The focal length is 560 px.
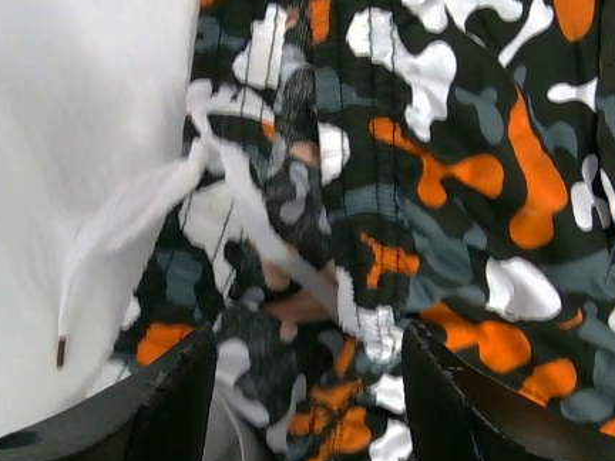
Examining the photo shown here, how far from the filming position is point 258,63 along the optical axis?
18.0 centimetres

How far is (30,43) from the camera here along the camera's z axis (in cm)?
17.0

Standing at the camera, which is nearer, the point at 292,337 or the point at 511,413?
the point at 511,413

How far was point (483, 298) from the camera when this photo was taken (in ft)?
0.657

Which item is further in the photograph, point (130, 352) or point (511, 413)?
point (130, 352)

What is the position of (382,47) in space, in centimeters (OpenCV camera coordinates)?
(2.3, -5.8, 17.9)

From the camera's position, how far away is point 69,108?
0.575 feet

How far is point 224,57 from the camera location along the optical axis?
0.179 metres

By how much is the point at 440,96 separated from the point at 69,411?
15.0 cm

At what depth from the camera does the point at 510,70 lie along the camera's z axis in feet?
0.646

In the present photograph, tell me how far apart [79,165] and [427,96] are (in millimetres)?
116

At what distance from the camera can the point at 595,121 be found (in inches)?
8.39

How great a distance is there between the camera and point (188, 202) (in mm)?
184

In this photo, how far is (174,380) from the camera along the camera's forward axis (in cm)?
10.1

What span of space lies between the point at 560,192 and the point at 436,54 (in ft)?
0.237

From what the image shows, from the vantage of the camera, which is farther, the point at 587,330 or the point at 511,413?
the point at 587,330

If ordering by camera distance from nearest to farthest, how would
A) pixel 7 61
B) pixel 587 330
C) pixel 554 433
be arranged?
pixel 554 433 < pixel 7 61 < pixel 587 330

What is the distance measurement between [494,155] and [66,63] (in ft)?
0.473

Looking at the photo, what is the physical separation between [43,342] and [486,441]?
0.520ft

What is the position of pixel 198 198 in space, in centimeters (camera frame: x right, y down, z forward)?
(-3.6, -1.1, 18.4)

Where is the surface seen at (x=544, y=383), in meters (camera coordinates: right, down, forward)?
(0.095, 0.061, 0.218)

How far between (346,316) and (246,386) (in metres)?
0.042

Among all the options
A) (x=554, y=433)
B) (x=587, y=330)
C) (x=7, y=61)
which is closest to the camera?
(x=554, y=433)
